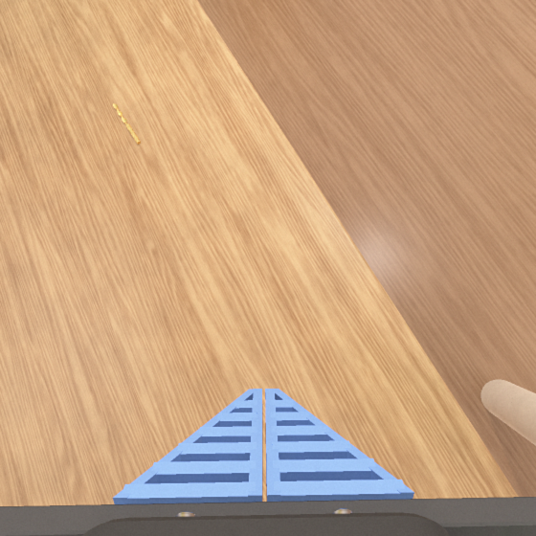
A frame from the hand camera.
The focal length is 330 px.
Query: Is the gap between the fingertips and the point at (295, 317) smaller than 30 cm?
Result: yes
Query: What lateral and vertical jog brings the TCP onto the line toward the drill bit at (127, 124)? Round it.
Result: That's 17 cm left and 10 cm up.
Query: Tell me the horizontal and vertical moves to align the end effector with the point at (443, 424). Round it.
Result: Adjust 15 cm right and 14 cm down.
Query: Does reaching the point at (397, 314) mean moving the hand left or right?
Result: The answer is right.
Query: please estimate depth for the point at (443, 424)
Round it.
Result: It's about 28 cm away.
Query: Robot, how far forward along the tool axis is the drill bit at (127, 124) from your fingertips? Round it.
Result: Approx. 35 cm.
